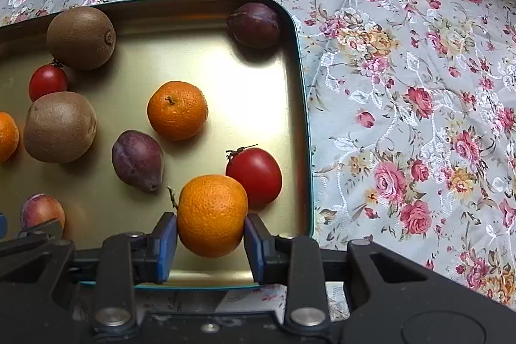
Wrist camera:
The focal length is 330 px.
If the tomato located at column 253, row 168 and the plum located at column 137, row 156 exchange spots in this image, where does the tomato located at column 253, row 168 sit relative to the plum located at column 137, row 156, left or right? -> Left
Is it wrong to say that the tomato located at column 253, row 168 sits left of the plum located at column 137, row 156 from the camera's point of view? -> Yes
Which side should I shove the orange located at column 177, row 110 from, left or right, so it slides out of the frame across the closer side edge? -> Right
